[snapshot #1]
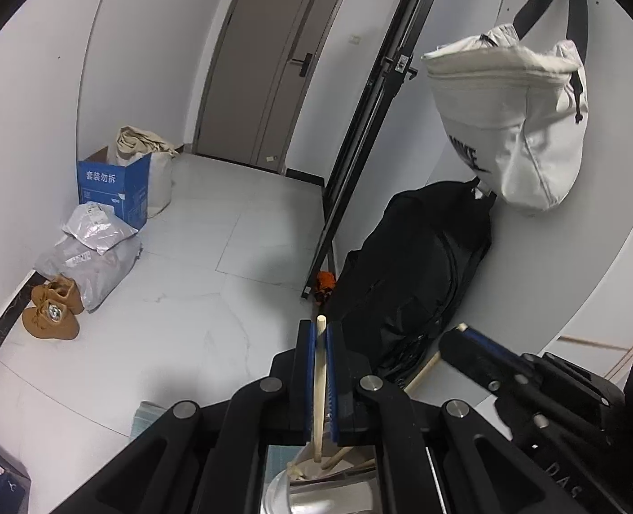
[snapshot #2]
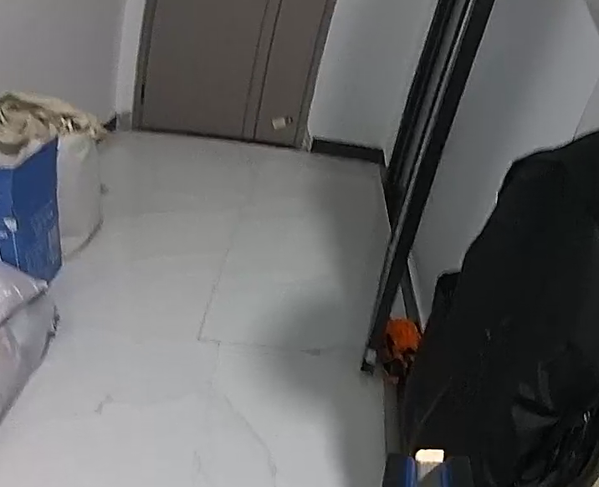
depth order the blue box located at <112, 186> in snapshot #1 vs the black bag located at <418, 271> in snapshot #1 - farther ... The blue box
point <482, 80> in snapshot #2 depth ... 113.1 cm
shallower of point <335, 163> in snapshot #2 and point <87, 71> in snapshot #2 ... Point <87, 71> in snapshot #2
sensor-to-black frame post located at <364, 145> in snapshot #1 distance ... 80.3 cm
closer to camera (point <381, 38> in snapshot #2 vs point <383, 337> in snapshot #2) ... Point <383, 337> in snapshot #2
